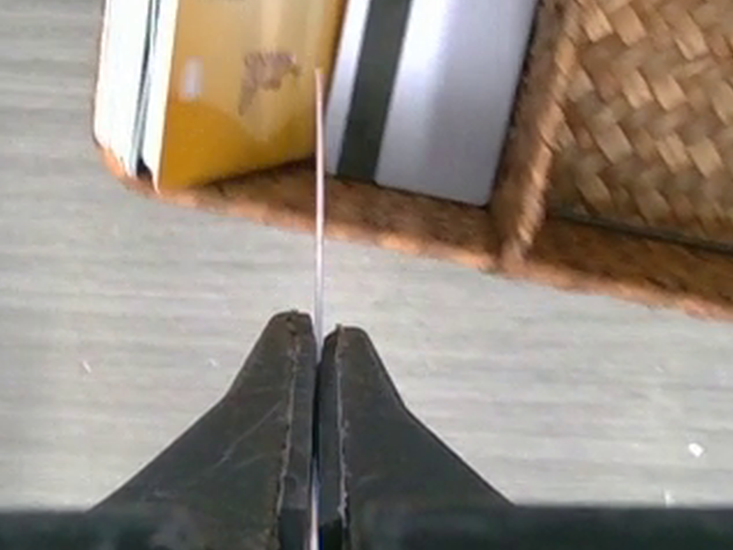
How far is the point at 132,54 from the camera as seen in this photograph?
23.0cm

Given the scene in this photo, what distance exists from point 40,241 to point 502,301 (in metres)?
0.16

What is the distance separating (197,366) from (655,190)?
0.16m

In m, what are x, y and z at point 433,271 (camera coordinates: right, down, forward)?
(0.022, -0.001, 0.329)

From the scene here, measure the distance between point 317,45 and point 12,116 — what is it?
108mm

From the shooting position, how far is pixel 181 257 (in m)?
0.33

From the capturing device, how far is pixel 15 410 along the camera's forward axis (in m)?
0.35

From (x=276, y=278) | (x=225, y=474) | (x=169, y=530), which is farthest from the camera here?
(x=276, y=278)

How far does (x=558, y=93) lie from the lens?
236 millimetres

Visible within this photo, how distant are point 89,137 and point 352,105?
89mm

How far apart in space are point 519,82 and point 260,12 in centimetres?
8.6

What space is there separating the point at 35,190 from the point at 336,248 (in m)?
0.10

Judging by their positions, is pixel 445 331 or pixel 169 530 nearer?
pixel 169 530

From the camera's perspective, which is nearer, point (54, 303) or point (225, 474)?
point (225, 474)

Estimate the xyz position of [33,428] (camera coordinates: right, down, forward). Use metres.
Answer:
(-0.118, 0.054, 0.353)

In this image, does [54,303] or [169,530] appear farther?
[54,303]

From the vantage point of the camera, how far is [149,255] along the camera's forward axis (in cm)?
33.3

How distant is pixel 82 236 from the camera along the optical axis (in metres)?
0.33

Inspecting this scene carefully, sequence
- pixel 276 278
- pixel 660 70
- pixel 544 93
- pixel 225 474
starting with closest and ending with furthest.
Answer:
1. pixel 225 474
2. pixel 544 93
3. pixel 660 70
4. pixel 276 278

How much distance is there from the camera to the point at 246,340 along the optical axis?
0.34m

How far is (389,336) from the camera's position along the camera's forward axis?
33.7 cm

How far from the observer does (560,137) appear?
0.31 metres

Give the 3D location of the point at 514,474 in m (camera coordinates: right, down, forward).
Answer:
(0.050, 0.068, 0.349)
